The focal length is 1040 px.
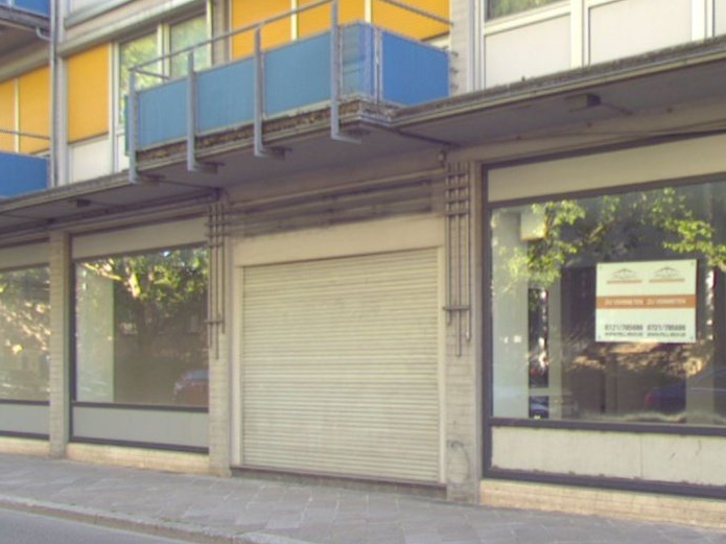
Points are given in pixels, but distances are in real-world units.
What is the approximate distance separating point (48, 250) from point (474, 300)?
27.5ft

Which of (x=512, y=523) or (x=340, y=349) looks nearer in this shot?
(x=512, y=523)

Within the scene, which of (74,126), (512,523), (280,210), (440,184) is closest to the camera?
(512,523)

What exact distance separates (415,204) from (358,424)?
8.21 ft

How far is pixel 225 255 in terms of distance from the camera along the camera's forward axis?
13267mm

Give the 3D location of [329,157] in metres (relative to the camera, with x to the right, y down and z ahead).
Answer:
(-0.34, -1.17, 11.19)

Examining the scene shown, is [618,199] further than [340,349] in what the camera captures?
No

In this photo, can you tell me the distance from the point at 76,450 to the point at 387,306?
6.67 meters

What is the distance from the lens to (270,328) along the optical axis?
41.8 ft

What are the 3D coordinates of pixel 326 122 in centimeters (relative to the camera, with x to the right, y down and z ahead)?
(-33, -135, 996)

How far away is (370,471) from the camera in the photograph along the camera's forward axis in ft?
37.2

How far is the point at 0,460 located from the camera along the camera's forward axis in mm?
16590

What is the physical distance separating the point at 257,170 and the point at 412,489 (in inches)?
153

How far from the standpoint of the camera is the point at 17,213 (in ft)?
50.3

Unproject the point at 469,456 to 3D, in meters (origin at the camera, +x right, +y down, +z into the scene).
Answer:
(1.07, 1.79, 10.26)

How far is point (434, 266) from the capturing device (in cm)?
1090

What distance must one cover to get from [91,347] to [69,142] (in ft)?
9.94

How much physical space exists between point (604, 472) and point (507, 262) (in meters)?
2.39

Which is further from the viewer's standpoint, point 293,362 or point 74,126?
point 74,126

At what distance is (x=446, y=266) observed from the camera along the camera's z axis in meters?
10.8

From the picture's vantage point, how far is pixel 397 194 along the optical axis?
436 inches

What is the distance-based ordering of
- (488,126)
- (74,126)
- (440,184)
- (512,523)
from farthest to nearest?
1. (74,126)
2. (440,184)
3. (488,126)
4. (512,523)

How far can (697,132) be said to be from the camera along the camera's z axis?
8.85 metres
